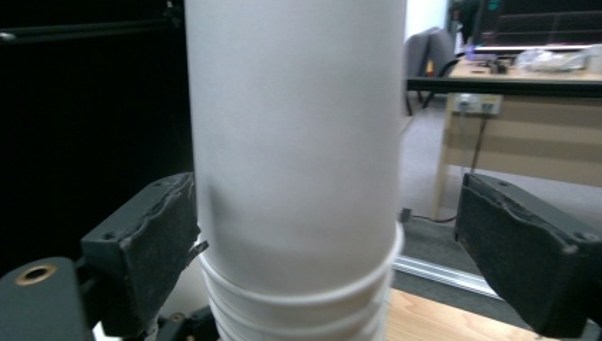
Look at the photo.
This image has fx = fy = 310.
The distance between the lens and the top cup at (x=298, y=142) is 0.09 m.
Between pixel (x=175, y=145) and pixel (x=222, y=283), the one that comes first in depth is pixel (x=222, y=283).
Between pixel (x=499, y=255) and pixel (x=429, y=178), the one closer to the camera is pixel (x=499, y=255).
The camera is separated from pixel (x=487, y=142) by 1.34 m.
